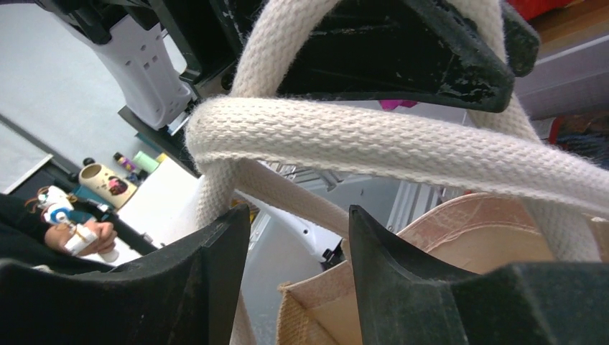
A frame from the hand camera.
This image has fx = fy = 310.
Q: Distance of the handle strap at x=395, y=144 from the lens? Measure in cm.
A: 6.8 cm
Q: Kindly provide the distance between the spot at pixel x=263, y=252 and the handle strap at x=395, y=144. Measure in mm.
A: 790 mm
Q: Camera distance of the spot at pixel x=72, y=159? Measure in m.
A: 2.174 m
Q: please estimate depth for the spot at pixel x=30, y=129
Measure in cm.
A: 206.4 cm
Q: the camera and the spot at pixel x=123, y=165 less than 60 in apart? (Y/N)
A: N
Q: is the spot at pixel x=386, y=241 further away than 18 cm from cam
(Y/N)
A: N
